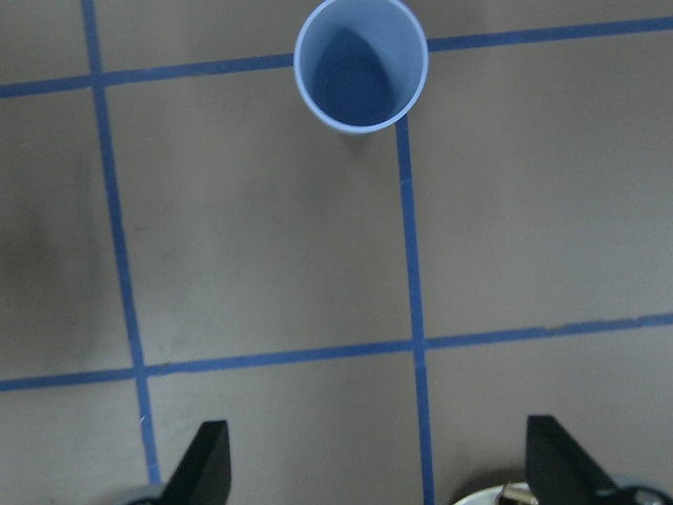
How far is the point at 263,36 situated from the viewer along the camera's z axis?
380mm

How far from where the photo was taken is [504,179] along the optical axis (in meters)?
0.395

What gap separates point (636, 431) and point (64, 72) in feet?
1.847

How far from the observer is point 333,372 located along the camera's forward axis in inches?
16.37

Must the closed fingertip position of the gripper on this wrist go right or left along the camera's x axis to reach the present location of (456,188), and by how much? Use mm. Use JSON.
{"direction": "right", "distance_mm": 84}

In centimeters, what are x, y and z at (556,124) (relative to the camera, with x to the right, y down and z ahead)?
(17.4, -10.2, 39.0)

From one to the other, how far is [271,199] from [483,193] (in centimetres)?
17.1

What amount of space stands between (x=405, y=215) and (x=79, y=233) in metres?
0.266

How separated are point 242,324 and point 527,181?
26.2 centimetres

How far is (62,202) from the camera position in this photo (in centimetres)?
39.5

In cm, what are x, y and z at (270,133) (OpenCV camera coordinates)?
(-5.4, -9.5, 38.9)

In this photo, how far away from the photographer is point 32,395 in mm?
416

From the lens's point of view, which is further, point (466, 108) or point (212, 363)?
point (212, 363)

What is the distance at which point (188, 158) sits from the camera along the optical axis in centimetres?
39.1

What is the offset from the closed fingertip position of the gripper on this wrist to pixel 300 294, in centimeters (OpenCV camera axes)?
(-4.4, -2.3, 24.7)

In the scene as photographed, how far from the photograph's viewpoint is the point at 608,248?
40.4cm

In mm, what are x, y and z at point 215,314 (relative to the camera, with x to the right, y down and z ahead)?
(-103, 51, 408)

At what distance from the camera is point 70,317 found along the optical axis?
40.7cm

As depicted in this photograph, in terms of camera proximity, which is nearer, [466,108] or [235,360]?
[466,108]

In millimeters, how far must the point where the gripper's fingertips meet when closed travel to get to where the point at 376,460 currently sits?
294

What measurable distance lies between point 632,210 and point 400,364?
229 millimetres

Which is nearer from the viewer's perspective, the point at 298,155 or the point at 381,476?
the point at 298,155

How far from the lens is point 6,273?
1.319 feet

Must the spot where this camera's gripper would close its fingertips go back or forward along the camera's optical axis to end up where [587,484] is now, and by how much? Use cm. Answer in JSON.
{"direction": "back", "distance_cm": 5.0}

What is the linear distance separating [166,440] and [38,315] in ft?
0.495
